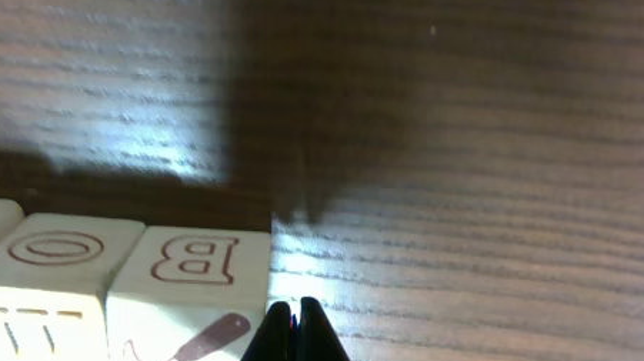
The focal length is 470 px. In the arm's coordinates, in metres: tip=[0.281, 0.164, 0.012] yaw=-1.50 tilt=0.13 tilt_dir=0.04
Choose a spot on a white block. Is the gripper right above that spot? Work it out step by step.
White block: at (24, 298)
Where the gripper would land: (285, 278)
Offset right in the image ≈ -0.048 m
Offset up in the image ≈ 0.013 m (as if seen from straight overhead; perspective puts the point's pixel below the landing spot)
Image right, in the arm's axes = (cos(yaw), sin(yaw)) = (cos(-1.50), sin(-1.50)) = (0.071, -0.997)
Image up, in the arm's axes = (-sin(yaw), cos(yaw)) = (0.997, 0.071)
Move = offset right * image right + offset up * image up = -0.048 * (0.071, -0.997) + 0.013 * (0.997, 0.071) = (0.010, 0.049) m
New position = tip + move = (0.281, 0.164) + (0.010, 0.049) = (0.291, 0.213) m
Distance to move = sqrt(0.010^2 + 0.049^2) = 0.050 m
Lined up (within 0.02 m)? 0.050 >= 0.02, so no
